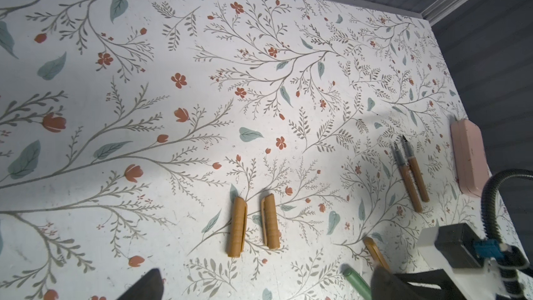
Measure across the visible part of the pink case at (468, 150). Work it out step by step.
True size ~ 16.6 cm
Edges: (464, 119), (476, 197)
Apparent size = sqrt((476 - 464)**2 + (197 - 119)**2) = 79 px
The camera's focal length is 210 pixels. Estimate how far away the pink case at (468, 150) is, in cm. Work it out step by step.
Distance from the camera = focal length * true size / apparent size = 210 * 16.6 / 79 = 44.1 cm
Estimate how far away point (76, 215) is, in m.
0.174
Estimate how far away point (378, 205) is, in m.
0.335
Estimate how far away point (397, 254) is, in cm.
32.8
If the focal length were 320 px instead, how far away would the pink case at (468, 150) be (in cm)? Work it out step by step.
Distance from the camera = focal length * true size / apparent size = 320 * 16.6 / 79 = 67.2 cm
